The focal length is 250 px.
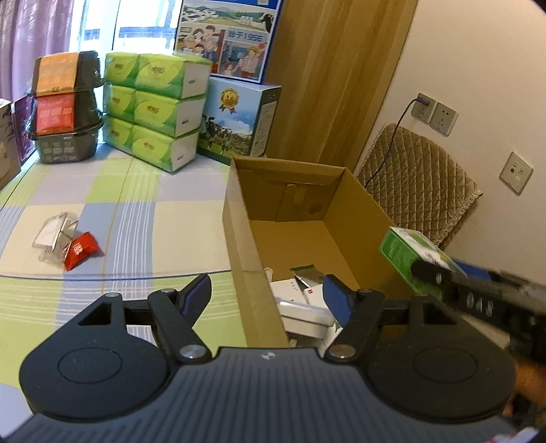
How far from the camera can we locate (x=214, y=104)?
531 mm

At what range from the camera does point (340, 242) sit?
1.521ft

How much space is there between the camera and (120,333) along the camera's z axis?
0.197ft

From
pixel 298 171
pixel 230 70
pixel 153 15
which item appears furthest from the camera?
pixel 153 15

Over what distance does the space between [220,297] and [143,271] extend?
0.12 meters

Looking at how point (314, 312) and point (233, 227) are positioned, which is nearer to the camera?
point (314, 312)

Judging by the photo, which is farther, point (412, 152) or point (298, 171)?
point (412, 152)

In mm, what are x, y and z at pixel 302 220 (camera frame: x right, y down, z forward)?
(67, 6, 502)

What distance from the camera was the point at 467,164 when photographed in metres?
0.57

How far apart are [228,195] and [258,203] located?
0.229ft

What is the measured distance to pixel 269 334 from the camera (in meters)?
0.21

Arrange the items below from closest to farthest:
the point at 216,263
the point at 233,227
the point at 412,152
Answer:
the point at 233,227 → the point at 216,263 → the point at 412,152

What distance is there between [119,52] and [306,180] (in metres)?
0.51

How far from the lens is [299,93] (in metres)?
0.70

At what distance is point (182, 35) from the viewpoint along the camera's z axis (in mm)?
445

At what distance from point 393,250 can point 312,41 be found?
641 millimetres

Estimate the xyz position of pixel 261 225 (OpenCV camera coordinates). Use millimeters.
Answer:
(-13, 14, 466)

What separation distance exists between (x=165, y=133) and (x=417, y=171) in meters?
0.70

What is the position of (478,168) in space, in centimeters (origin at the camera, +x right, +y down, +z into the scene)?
(59.9, -14.0, 53.7)

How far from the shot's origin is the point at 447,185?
0.59 meters

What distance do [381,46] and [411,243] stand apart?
78.5cm

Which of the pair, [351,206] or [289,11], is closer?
[351,206]

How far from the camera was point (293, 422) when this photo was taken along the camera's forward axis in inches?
1.49
